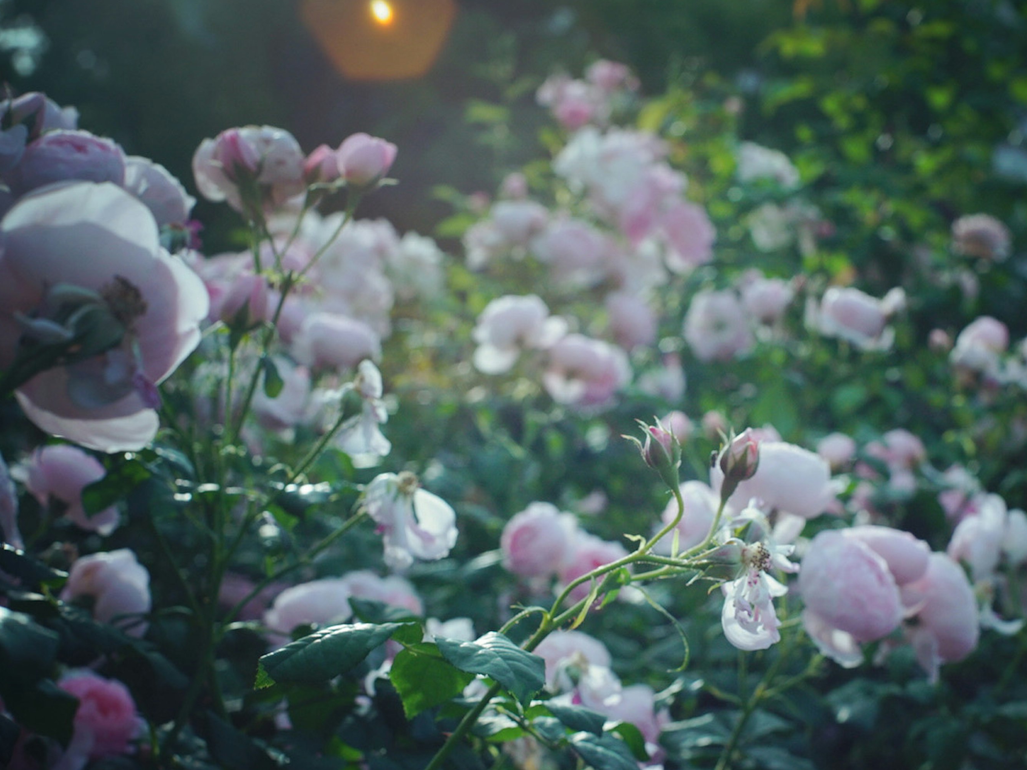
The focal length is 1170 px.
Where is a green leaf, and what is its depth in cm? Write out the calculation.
Location: (323, 653)
Endpoints: (260, 675), (399, 627)
Span in the image = √((399 - 260)² + (675 - 627)²) = 147 px
Real span ≈ 5.3 cm
Depth = focal length · real span / span in the image = 1170 · 5.3 / 147 = 42.2 cm
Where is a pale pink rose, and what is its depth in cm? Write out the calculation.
Location: (103, 268)
Endpoints: (43, 188), (138, 449)
Span in the image = √((138 - 43)² + (449 - 188)²) = 278 px
Real span ≈ 9.0 cm
Depth = focal length · real span / span in the image = 1170 · 9.0 / 278 = 37.9 cm
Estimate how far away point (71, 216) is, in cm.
37.7
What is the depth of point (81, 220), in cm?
37.7
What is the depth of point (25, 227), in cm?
37.3
